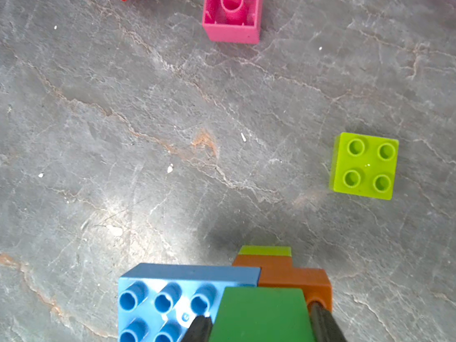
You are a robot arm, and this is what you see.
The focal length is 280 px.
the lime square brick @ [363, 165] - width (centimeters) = 3.4
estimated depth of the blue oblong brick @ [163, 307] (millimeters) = 121
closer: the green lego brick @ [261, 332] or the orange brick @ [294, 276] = green lego brick
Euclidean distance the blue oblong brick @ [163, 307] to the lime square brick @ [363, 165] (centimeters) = 12.0
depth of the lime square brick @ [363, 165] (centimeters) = 15.3
